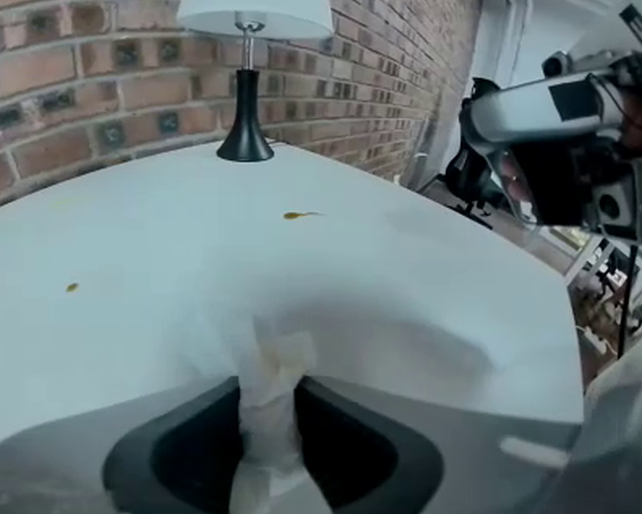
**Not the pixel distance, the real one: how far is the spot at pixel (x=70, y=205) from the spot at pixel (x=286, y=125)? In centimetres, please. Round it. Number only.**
51

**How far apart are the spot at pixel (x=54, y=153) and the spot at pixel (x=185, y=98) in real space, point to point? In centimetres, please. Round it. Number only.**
23

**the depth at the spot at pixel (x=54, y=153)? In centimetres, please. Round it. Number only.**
20

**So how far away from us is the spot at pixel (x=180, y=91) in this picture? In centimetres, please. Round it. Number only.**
32

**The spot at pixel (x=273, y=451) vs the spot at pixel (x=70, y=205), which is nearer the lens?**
spot at pixel (x=273, y=451)

